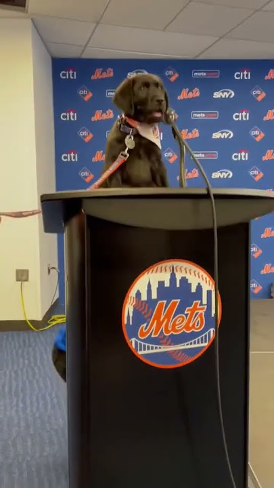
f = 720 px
From the camera, how far is the black puppy at (143, 131)? Round it. Reply in plain English. Answer: The range from the camera to the black puppy at (143, 131) is 2.2 meters.
Tell me how far into the scene the point at (249, 209) sits, measured from the camera. Round it. Reply in plain English. Answer: The point at (249, 209) has a depth from the camera of 1.7 meters.
Quick check: how far is the point at (249, 209) from the black puppy at (143, 131)? Round it. Reply in plain English. Answer: The vector from the point at (249, 209) to the black puppy at (143, 131) has a length of 0.6 meters.
Estimate the camera's range to the point at (167, 409). Round it. Reply in plain English. Answer: The depth of the point at (167, 409) is 1.7 meters.
camera to the point at (226, 376) distance pls
Round it. Reply in plain English. Answer: From the viewpoint of this photo, the point at (226, 376) is 1.7 meters away.
The point at (212, 282) is less than 4.2 meters from camera, true? True or false? Answer: True.
